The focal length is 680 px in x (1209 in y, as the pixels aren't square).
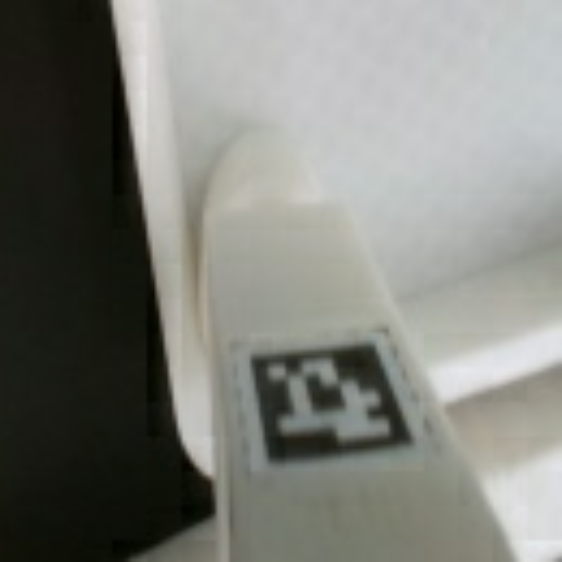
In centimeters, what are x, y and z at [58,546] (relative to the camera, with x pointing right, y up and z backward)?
(-6.5, -4.4, -20.1)

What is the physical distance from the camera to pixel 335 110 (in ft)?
0.594

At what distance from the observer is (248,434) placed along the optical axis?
0.095 meters

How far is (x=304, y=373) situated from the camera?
10.5 cm

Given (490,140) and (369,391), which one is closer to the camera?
(369,391)

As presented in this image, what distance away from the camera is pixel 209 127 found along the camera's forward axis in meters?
0.179

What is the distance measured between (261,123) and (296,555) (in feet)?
0.358

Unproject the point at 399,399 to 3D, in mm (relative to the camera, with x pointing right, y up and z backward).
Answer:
(17, -10, -99)

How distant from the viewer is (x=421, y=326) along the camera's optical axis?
0.190m

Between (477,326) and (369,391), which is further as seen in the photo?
(477,326)

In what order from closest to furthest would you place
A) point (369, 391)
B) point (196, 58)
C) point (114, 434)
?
point (369, 391) → point (196, 58) → point (114, 434)

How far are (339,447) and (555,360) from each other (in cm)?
10.4

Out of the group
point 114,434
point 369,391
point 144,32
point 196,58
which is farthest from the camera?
point 114,434

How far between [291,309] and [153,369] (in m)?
0.084

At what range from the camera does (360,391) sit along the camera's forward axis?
101 millimetres

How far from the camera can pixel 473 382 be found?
0.181 m

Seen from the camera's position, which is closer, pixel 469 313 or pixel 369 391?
pixel 369 391

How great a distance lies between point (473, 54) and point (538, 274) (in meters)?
0.039

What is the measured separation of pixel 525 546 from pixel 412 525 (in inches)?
4.51

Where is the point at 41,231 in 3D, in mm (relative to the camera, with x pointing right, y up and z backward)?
(-63, 7, -181)

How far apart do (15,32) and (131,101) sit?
0.133ft

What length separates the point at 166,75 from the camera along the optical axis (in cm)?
16.9

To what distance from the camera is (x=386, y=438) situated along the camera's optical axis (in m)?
0.093
